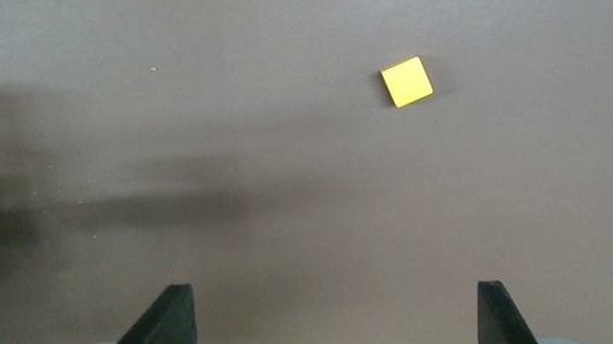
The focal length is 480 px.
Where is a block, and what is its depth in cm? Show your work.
Location: (406, 81)
Opposite edges: (398, 62), (415, 101)
Size in the image = sqrt((415 - 398)^2 + (101 - 62)^2) = 43 px
Actual size: about 5.4 cm
Depth = focal length * actual size / size in the image = 480 * 5.4 / 43 = 60.3 cm
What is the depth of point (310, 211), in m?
0.682
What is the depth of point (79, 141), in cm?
66.2
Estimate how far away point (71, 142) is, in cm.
66.2
